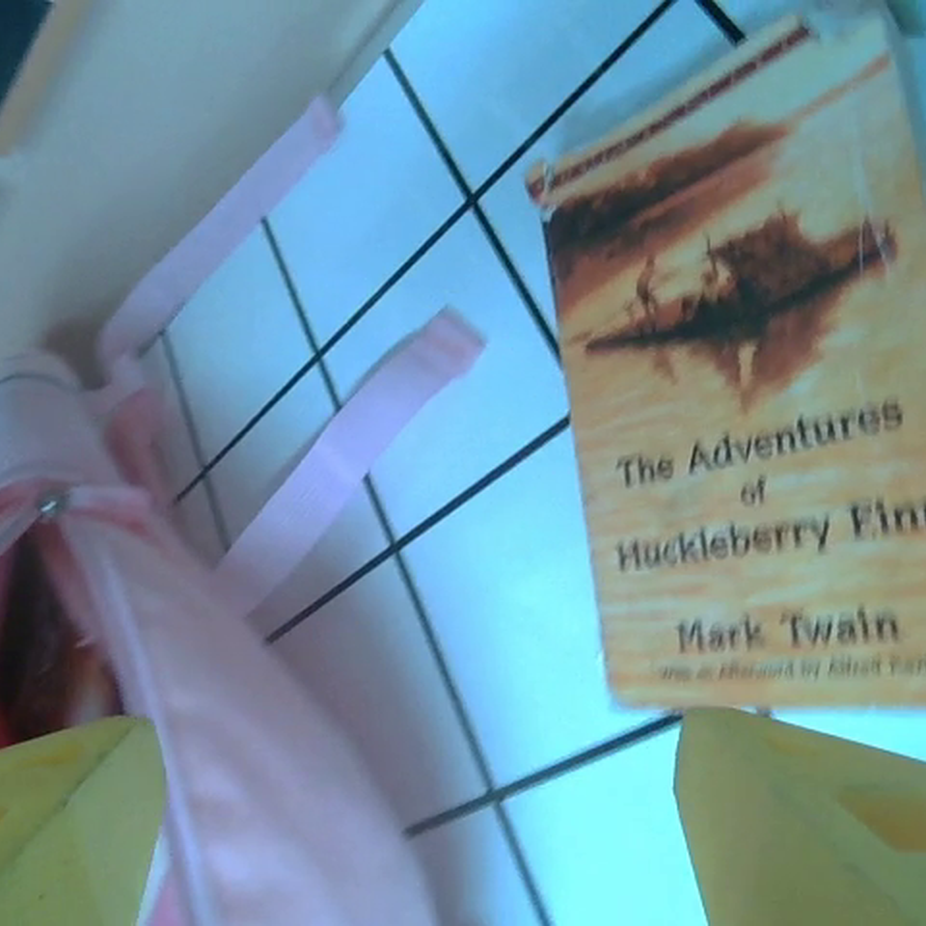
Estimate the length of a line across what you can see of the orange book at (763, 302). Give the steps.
Actual size ~ 17.3 cm
Edge pixels: (724, 58), (829, 707)
Size in pixels = sqrt((829 - 724)**2 + (707 - 58)**2) = 657 px
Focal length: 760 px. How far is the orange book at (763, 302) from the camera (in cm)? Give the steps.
Distance = focal length * actual size / size in pixels = 760 * 17.3 / 657 = 20.0 cm
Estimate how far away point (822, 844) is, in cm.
6.2
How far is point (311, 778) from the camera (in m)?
0.249
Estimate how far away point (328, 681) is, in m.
0.329
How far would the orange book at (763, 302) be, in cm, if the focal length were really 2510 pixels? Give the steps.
Distance = focal length * actual size / size in pixels = 2510 * 17.3 / 657 = 66.1 cm
